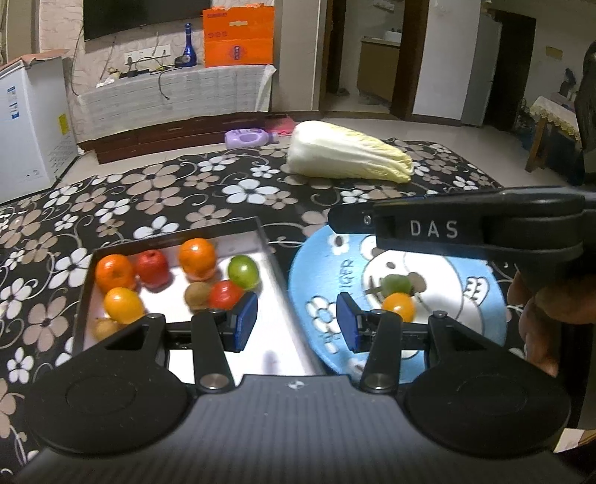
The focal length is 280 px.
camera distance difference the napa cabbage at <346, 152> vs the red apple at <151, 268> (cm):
16.0
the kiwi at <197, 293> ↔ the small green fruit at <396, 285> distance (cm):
17.3
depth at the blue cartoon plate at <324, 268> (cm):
26.4
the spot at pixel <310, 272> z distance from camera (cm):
25.0
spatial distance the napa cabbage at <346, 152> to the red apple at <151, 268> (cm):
29.9
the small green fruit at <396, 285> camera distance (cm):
23.5
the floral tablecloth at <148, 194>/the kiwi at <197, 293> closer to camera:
kiwi
